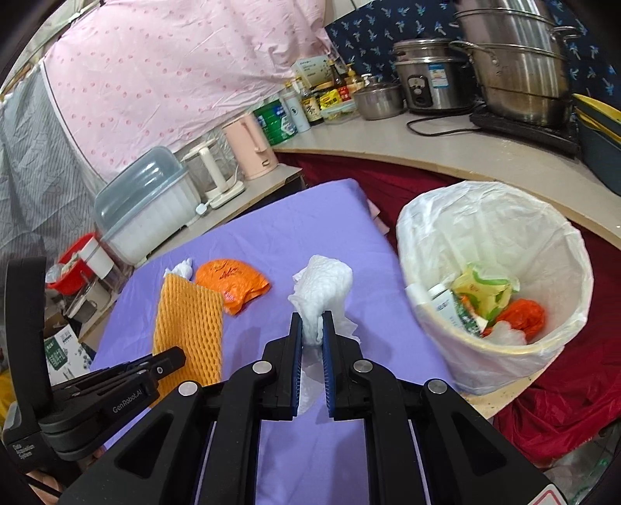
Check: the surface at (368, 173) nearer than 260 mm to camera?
no
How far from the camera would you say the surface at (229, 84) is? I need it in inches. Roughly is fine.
~30 in
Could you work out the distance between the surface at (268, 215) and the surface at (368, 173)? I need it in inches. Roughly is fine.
~13 in
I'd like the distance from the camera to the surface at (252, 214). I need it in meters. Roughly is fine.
~0.53 m
